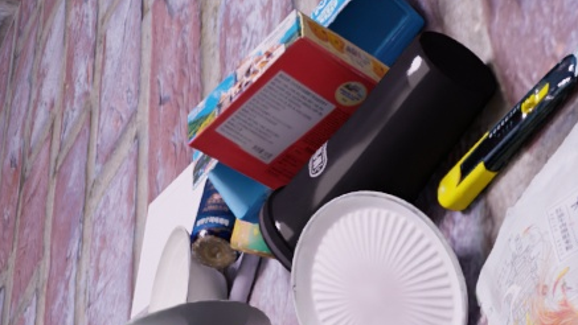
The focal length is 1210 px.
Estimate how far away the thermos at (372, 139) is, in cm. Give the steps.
Edge pixels: (479, 57), (283, 265)
True size across the line of sight ~ 22.4 cm
Size in the image = sqrt((479 - 283)**2 + (265 - 57)**2) = 286 px
Depth = focal length * true size / size in the image = 1210 * 22.4 / 286 = 94.8 cm
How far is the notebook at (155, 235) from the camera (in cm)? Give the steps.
Edge pixels: (202, 184), (130, 314)
True size across the line of sight ~ 18.5 cm
Size in the image = sqrt((202 - 130)**2 + (314 - 184)**2) = 149 px
Depth = focal length * true size / size in the image = 1210 * 18.5 / 149 = 150.2 cm
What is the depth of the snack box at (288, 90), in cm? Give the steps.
Edge pixels: (342, 38), (221, 164)
True size across the line of sight ~ 14.4 cm
Size in the image = sqrt((342 - 221)**2 + (164 - 38)**2) = 175 px
Depth = focal length * true size / size in the image = 1210 * 14.4 / 175 = 99.6 cm
